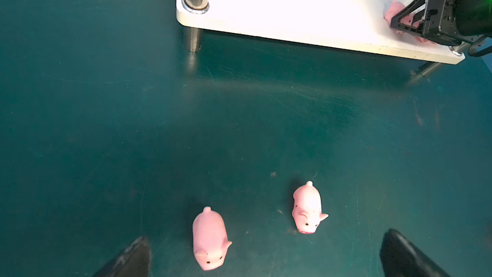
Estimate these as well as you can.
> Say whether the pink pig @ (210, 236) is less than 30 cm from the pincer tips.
yes
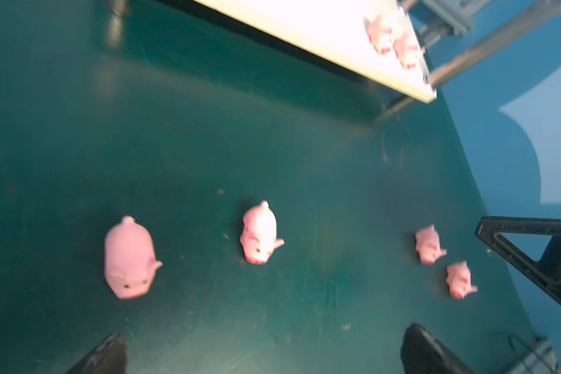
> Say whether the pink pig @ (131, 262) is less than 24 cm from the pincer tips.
yes
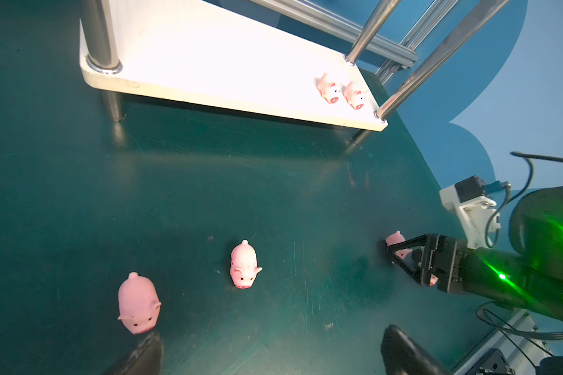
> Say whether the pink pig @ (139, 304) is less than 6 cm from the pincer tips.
no
